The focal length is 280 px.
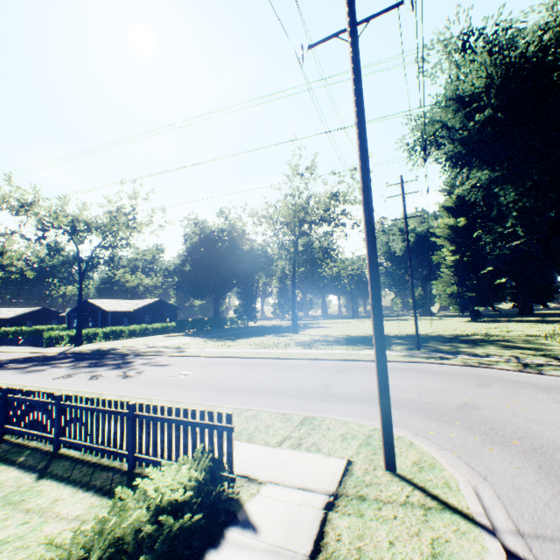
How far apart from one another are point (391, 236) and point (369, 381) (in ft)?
218

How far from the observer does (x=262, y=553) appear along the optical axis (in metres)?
3.41

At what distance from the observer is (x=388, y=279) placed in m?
77.3

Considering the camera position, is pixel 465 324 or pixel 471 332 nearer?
pixel 471 332

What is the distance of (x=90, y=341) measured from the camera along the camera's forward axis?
124ft

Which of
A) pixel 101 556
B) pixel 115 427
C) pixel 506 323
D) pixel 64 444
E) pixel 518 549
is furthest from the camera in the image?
pixel 506 323

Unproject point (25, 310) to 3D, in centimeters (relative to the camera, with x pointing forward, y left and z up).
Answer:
(6544, 5940, -705)

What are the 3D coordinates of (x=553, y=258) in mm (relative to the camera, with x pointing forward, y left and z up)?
(48125, -46997, 3685)

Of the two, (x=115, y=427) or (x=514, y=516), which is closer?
(x=514, y=516)

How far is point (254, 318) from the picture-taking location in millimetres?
65625

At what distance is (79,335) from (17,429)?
1283 inches

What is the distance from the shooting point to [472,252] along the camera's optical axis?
4419 cm

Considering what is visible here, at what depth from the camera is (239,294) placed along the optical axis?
65438 millimetres

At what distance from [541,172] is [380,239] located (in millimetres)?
45124

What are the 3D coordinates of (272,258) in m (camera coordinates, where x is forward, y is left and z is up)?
(62.44, 1.66, 4.78)

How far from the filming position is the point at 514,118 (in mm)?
26969

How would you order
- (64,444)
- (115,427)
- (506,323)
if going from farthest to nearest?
(506,323)
(64,444)
(115,427)

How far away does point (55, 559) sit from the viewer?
9.46ft

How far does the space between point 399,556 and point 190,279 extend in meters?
54.5

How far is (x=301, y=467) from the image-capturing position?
5.23m

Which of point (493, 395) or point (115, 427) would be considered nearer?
point (115, 427)

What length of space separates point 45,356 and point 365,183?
1239 inches

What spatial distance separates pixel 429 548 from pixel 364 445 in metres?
2.58
